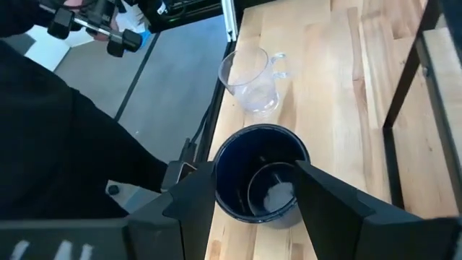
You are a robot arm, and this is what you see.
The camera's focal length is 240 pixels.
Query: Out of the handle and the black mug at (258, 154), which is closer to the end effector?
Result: Closest is the black mug.
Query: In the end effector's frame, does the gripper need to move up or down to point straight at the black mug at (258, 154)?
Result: Shift down.
